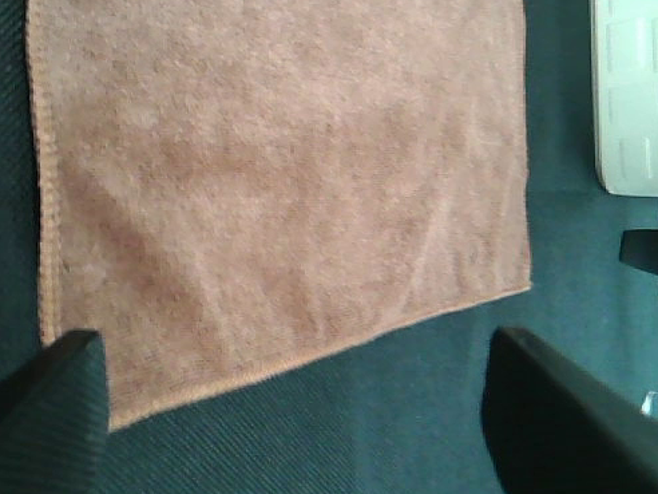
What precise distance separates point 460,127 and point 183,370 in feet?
0.694

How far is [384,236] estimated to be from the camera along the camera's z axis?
0.293m

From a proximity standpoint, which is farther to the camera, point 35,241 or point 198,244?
point 198,244

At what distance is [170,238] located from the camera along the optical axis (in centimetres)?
19.6

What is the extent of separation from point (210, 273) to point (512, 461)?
0.121 metres

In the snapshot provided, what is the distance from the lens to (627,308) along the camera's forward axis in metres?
0.629

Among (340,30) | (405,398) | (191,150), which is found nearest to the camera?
(191,150)

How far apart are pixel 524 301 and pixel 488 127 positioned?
12.1 cm

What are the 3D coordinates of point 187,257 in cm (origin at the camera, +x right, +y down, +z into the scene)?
(-4.3, 0.3, 20.2)

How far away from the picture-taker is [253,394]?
23.0cm

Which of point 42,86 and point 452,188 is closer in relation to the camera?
point 42,86

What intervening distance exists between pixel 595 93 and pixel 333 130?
0.385m

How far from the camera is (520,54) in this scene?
413 millimetres

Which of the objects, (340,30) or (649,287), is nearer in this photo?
(340,30)

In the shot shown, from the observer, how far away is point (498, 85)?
15.24 inches

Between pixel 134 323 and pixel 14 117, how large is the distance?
65mm

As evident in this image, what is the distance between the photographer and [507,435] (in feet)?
0.374

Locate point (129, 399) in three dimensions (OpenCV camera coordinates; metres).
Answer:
(-0.056, 0.043, 0.187)

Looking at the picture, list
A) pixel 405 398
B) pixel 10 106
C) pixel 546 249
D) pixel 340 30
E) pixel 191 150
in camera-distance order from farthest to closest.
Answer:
pixel 546 249
pixel 405 398
pixel 340 30
pixel 191 150
pixel 10 106

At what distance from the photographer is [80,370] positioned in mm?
104

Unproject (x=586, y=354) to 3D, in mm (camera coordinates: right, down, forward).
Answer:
(199, 82, 534)

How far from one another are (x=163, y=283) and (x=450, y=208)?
188 millimetres

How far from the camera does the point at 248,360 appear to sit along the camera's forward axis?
8.86 inches
